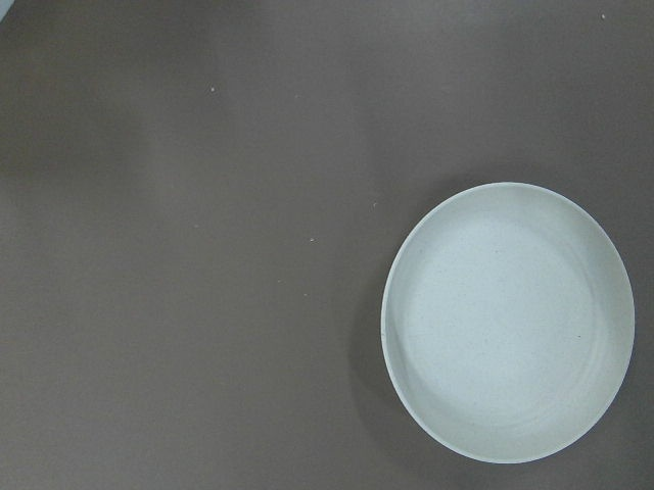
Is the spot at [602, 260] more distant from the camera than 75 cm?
Nope
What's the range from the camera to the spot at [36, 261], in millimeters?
305 mm
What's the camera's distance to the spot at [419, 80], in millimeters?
359 mm
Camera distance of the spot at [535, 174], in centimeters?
37.4 cm
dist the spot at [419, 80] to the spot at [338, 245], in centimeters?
14.1 cm
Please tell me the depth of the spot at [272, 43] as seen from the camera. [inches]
13.4 in
